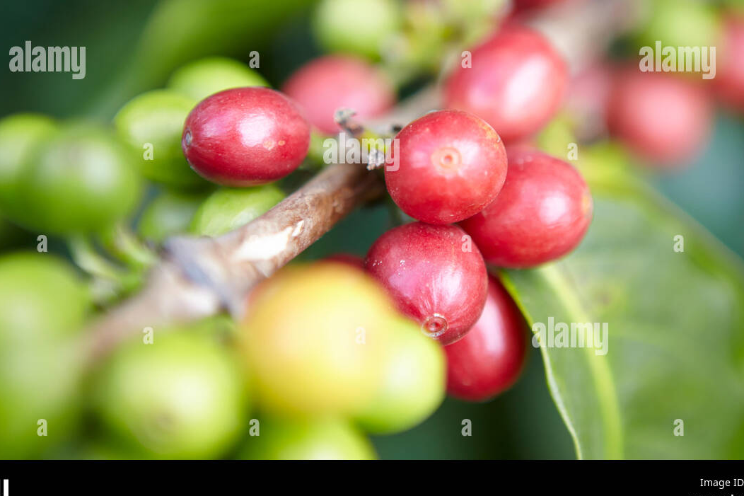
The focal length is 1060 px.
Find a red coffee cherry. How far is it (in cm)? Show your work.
Pixel: (533, 213)
Endpoints: (486, 259), (576, 170)
Span in pixels = sqrt((576 - 486)^2 + (259 - 170)^2) = 127 px
Actual span: about 1.3 cm
Distance from the camera = focal length * actual span / span in pixels = 1060 * 1.3 / 127 = 10.9 cm
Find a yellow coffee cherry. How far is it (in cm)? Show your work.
Pixel: (316, 339)
Endpoints: (283, 413), (349, 266)
Span in pixels = sqrt((349 - 283)^2 + (413 - 266)^2) = 161 px
Actual span: about 1.3 cm
Distance from the camera = focal length * actual span / span in pixels = 1060 * 1.3 / 161 = 8.6 cm
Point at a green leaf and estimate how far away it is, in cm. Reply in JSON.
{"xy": [247, 1], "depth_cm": 16.0}
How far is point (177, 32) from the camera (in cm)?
15.5
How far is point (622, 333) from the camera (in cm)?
13.1
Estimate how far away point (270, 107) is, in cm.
10.5
